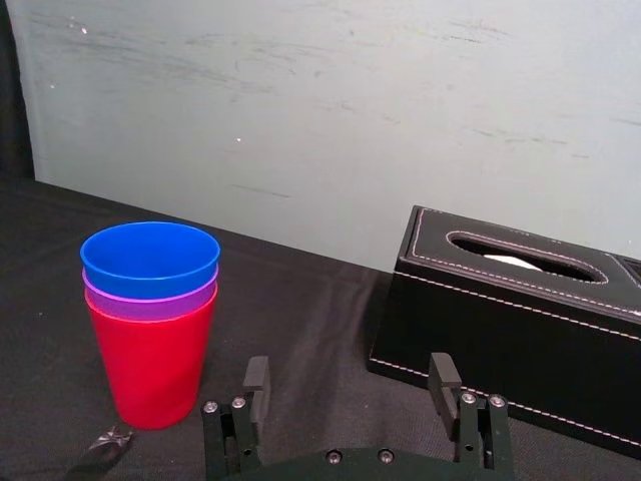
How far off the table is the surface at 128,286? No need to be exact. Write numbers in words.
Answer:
ten centimetres
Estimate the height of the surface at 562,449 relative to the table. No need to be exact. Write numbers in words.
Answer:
zero centimetres
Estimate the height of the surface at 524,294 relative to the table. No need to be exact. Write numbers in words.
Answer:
nine centimetres
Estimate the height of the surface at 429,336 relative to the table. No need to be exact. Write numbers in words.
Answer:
five centimetres
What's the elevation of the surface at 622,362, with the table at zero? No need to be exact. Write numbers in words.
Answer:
seven centimetres
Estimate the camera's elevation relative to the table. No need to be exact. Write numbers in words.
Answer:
twenty centimetres
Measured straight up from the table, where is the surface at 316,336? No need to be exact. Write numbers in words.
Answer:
zero centimetres
